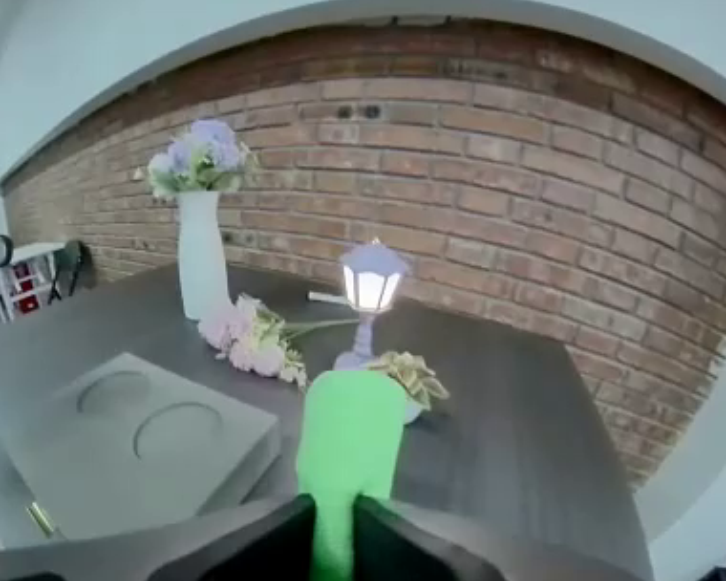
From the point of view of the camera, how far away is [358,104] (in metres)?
0.680

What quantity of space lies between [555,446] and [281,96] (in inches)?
37.72

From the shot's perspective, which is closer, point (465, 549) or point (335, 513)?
point (465, 549)

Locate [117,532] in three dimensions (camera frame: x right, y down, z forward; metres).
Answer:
(-0.154, 0.143, 0.101)

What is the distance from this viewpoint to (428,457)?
0.267m

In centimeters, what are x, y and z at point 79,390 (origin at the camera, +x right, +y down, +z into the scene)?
(-30.0, 9.0, 21.0)

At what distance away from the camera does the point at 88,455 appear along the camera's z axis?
14.7 cm

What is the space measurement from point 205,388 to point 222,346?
0.485 ft

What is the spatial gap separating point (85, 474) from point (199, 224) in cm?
43.3

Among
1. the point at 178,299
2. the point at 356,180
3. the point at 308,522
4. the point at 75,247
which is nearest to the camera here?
the point at 308,522

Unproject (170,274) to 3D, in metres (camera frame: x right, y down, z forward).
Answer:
(-0.573, -0.071, 0.776)

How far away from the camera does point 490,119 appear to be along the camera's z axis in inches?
23.46

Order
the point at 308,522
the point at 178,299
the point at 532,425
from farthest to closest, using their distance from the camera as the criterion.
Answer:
the point at 178,299 → the point at 532,425 → the point at 308,522

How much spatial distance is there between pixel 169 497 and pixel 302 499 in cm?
13.6

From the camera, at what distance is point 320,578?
7.3 cm

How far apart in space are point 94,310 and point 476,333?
2.804ft

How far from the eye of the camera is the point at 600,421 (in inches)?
13.94

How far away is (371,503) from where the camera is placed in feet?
0.272

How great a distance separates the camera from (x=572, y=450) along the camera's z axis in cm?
29.4

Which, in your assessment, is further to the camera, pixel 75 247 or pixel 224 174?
pixel 75 247

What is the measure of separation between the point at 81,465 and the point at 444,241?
733 mm

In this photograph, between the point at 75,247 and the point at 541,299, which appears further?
the point at 75,247

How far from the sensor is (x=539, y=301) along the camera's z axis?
2.101 feet
